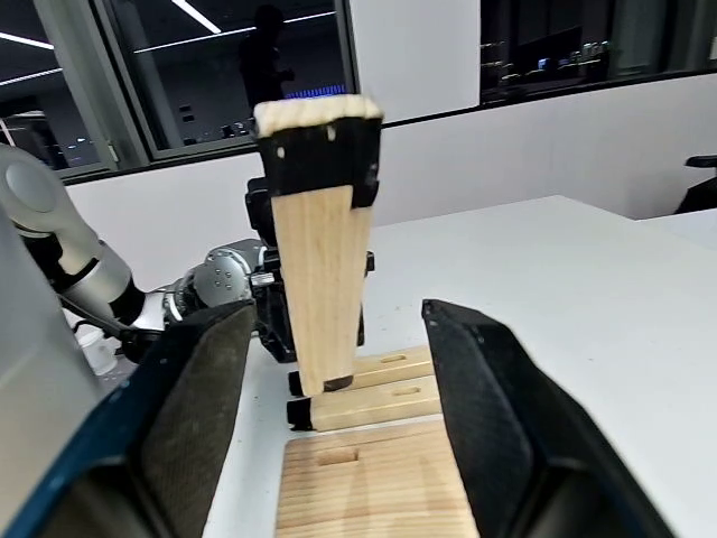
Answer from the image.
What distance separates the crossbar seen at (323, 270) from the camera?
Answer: 10.8 cm.
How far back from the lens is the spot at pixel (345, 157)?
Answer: 7.8 cm.
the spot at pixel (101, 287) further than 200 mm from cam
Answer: Yes.
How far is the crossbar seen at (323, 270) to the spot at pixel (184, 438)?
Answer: 6.0 cm.
